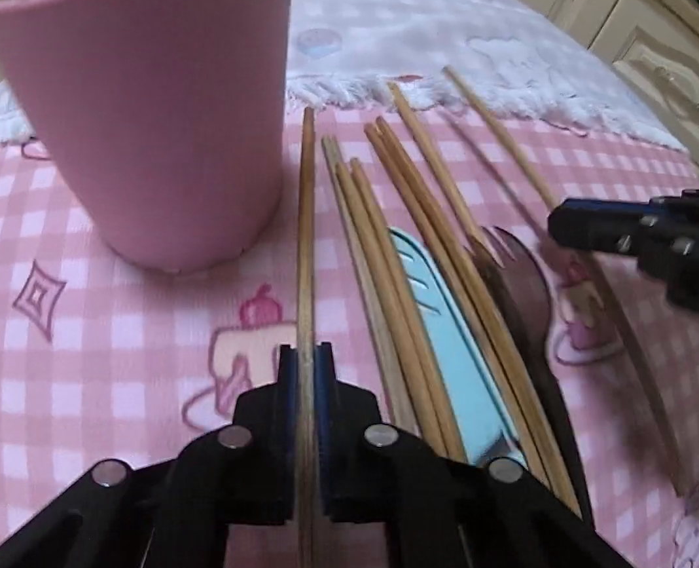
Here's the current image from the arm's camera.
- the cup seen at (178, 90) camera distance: 6.9 centimetres
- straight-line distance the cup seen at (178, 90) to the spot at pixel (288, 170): 9.5 centimetres
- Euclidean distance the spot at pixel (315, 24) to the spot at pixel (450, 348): 19.8 centimetres
